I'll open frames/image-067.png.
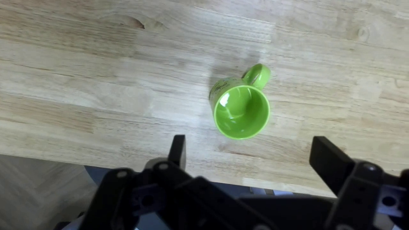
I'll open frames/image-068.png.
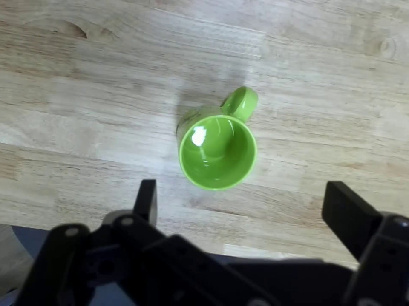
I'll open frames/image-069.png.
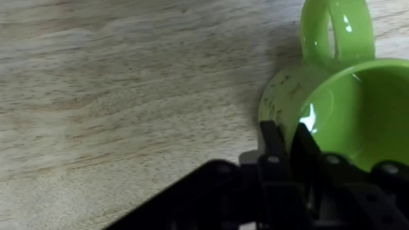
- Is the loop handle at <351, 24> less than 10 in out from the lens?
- Yep
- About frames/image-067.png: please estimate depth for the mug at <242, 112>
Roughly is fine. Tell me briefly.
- 17 in, roughly.
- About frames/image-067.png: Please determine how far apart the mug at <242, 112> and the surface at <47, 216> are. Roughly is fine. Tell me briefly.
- Just about 55 in.
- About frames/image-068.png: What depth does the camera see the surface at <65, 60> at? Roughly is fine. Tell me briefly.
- Roughly 15 in.
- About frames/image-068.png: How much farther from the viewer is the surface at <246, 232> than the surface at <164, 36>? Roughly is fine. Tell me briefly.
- The gap is 4 in.
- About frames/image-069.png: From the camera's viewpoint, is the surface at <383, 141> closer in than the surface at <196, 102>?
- Yep
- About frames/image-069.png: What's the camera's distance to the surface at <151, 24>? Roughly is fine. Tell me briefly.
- That's 10 in.
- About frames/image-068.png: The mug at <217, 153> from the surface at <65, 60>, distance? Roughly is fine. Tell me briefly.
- That's roughly 9 in.
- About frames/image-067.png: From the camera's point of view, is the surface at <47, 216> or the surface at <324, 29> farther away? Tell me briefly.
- the surface at <47, 216>
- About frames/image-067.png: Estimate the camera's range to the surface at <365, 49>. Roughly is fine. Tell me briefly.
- Estimated at 17 in.
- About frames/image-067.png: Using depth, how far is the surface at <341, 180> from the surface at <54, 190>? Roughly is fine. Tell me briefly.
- I'd say 58 in.
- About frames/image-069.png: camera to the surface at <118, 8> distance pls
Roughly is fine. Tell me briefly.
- The surface at <118, 8> sits about 10 in away.
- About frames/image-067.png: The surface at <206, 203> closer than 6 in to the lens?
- Yep
